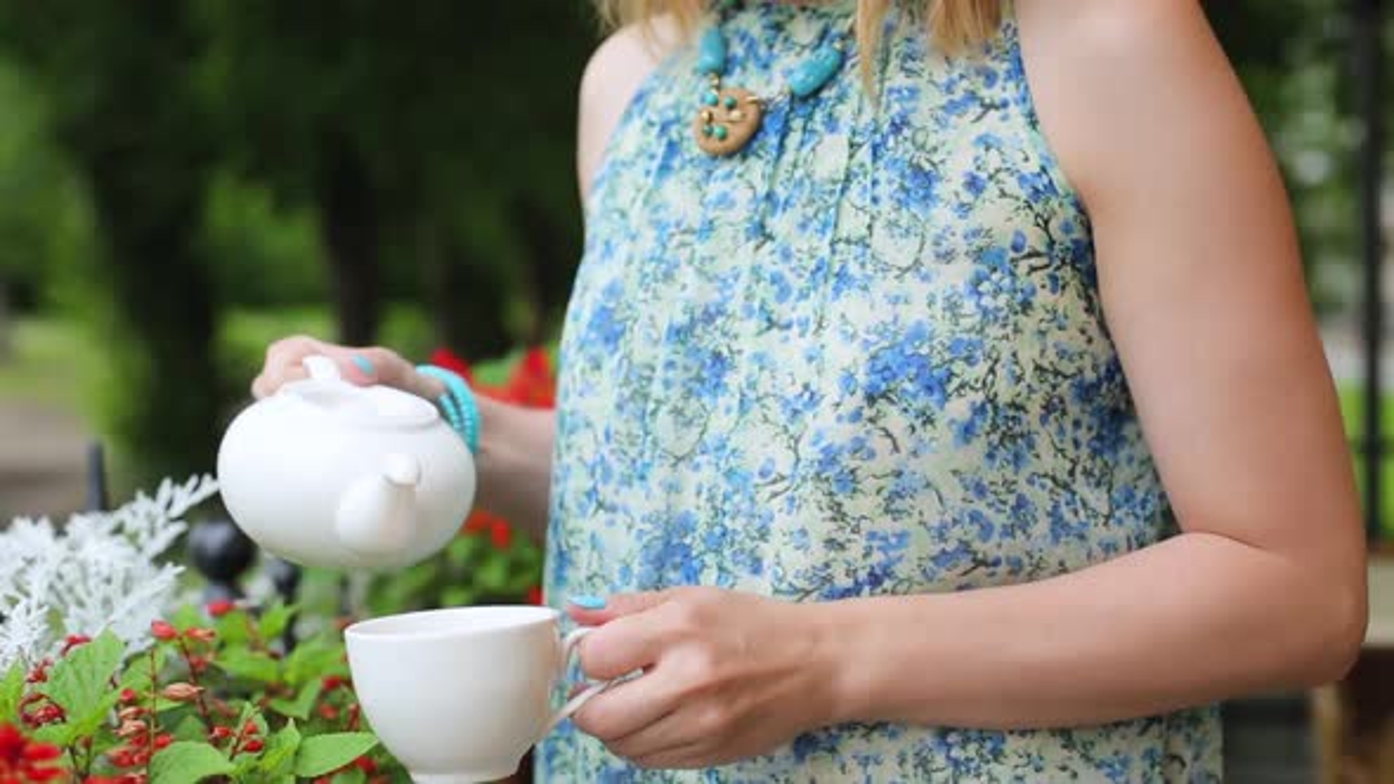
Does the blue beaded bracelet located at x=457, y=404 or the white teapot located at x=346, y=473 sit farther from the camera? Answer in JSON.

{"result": "blue beaded bracelet"}

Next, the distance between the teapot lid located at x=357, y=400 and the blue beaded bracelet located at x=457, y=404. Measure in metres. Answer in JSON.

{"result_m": 0.20}

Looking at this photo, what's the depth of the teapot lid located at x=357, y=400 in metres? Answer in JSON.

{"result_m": 1.28}

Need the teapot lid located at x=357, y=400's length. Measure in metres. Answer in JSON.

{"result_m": 0.07}

